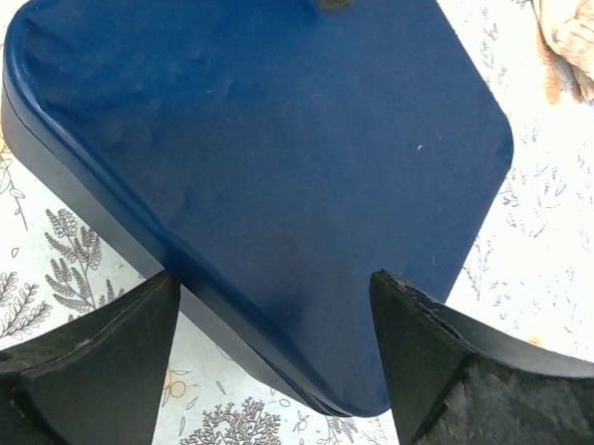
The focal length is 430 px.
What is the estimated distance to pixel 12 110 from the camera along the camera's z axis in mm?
116

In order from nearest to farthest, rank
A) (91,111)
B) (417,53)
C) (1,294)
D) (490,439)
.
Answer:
(490,439)
(91,111)
(1,294)
(417,53)

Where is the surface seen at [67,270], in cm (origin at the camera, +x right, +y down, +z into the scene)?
(-10.4, 2.2, 18.9)

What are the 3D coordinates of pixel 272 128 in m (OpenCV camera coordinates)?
(-0.009, -0.033, 0.152)

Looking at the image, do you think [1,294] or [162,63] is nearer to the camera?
[162,63]

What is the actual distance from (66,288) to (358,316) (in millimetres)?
130

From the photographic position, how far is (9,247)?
178mm

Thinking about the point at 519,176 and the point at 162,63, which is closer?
the point at 162,63

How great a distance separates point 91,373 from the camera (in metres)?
0.078

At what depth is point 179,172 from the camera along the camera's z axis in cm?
13.0

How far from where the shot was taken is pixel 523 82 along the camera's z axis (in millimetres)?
350

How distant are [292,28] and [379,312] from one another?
10.8cm

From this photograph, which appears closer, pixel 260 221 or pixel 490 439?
pixel 490 439

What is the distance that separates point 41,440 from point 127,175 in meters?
0.074

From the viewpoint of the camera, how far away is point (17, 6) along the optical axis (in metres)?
0.178

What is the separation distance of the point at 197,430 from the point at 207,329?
0.278ft

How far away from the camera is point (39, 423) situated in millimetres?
61

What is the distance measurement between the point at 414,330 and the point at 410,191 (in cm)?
9.8

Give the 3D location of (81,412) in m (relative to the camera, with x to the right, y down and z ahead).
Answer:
(-0.038, 0.034, 0.074)

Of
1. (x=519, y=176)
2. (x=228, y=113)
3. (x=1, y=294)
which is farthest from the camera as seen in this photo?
(x=519, y=176)

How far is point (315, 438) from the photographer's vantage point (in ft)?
0.843

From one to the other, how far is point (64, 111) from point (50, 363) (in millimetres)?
72

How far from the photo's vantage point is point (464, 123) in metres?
0.221
